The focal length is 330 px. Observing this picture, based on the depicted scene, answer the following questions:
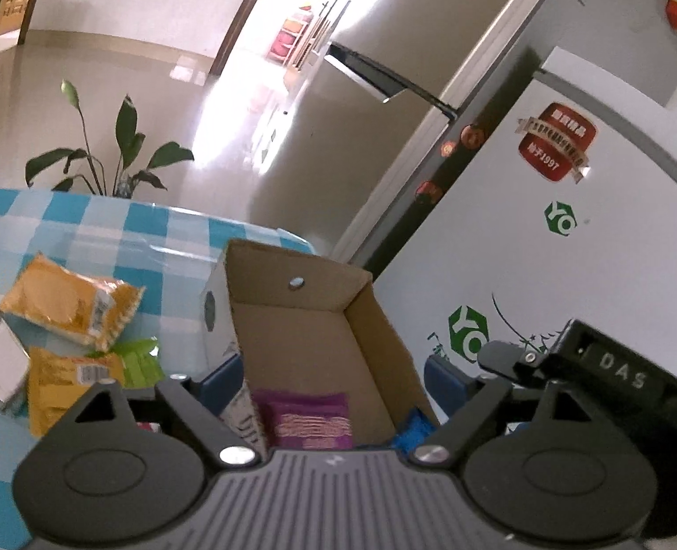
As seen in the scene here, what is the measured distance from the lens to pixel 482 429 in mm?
69

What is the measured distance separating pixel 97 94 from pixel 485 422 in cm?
176.8

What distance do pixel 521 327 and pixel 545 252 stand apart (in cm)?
8.3

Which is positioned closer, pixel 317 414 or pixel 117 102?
pixel 317 414

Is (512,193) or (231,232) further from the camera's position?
(231,232)

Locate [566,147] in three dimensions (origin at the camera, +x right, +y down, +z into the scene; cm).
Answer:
(24.9, -14.0, 27.6)

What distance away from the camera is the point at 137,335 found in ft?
0.821

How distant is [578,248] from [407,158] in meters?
0.253

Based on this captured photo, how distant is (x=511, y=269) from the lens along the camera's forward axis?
328 mm

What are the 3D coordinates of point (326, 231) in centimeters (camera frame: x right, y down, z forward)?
(-2.0, -7.1, 53.8)

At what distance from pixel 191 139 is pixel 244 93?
986mm

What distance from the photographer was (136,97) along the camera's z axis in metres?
1.210

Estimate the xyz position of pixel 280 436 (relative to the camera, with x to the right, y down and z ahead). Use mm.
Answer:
(-45, 125, 231)

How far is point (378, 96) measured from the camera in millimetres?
458

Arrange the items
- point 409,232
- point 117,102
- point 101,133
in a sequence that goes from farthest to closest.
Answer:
point 117,102
point 101,133
point 409,232

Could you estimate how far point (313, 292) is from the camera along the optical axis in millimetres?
375

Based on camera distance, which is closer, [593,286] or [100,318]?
[100,318]

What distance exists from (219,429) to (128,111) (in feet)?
2.357

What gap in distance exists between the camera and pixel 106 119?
3.208 feet

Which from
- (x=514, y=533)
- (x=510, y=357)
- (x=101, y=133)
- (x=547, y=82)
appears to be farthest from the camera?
(x=101, y=133)

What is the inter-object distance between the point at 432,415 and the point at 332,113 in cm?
56.1

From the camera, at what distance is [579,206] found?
0.860ft

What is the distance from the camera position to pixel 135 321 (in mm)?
258
